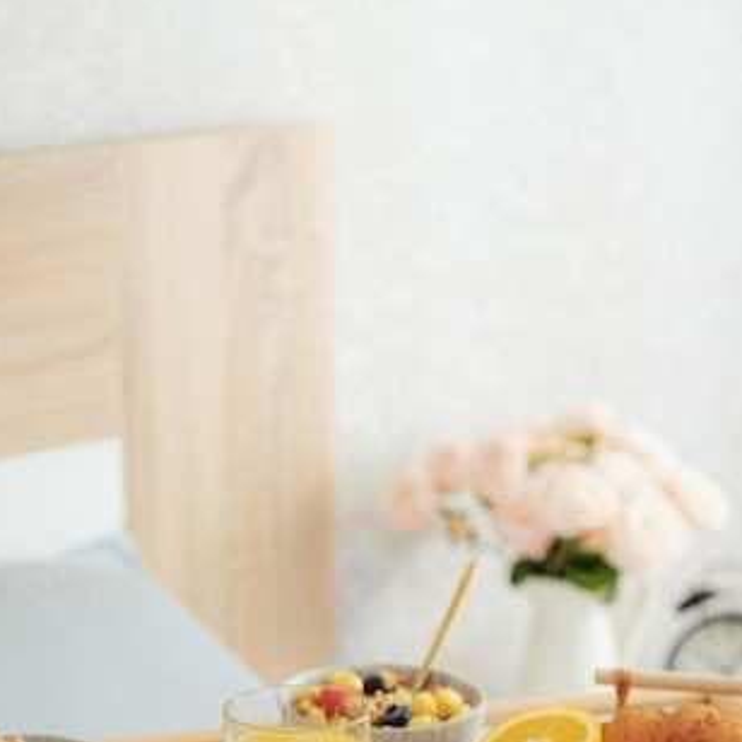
the white ceramic vase at pixel x=576, y=634 real width	12 cm
the flower bouquet at pixel x=564, y=499 size along longest axis	27 cm
distance from camera to the flower bouquet at pixel x=564, y=499	259 cm
